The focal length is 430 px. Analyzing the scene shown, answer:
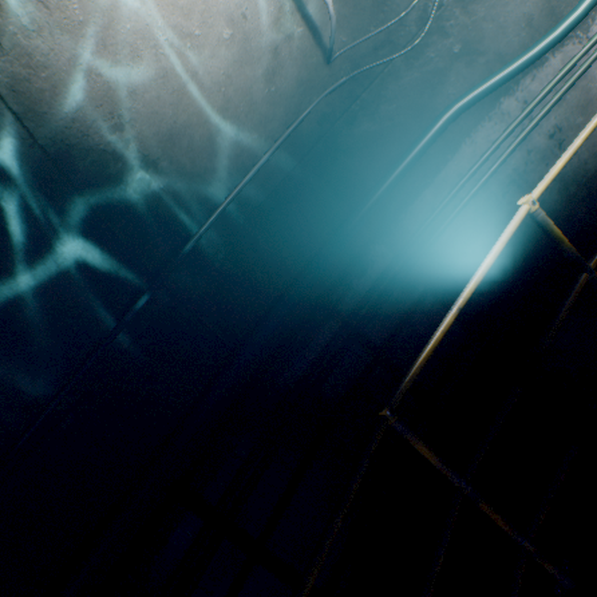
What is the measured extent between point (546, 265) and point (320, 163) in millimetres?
2303

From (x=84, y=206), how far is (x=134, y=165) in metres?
0.39

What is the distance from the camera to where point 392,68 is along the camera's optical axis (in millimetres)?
3642

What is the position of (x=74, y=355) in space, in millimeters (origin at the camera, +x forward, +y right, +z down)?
(2322, -1280, 327)

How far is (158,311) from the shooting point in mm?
2737

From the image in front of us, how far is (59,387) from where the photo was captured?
2241 millimetres

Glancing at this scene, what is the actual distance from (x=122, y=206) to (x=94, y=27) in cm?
88

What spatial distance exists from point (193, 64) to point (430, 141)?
6.42ft

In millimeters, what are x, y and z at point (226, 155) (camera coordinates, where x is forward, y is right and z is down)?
(2999, -498, -956)

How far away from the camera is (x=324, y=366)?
3.30 metres

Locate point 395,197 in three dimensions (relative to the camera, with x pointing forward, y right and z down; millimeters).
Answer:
(3704, 782, -808)

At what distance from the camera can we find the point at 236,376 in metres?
2.83

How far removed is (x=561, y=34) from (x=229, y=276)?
3.36 metres

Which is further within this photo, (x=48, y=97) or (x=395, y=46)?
(x=395, y=46)

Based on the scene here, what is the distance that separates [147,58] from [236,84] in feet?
2.13

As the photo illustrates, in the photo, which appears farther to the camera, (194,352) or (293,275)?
(293,275)

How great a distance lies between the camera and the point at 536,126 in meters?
3.92

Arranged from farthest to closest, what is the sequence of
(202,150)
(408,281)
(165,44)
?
1. (408,281)
2. (202,150)
3. (165,44)

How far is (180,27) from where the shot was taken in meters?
2.57

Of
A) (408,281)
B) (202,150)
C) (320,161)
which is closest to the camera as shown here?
(202,150)

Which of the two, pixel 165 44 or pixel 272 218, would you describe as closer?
pixel 165 44

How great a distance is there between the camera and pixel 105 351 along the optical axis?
2454 millimetres

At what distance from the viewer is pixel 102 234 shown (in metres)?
2.50
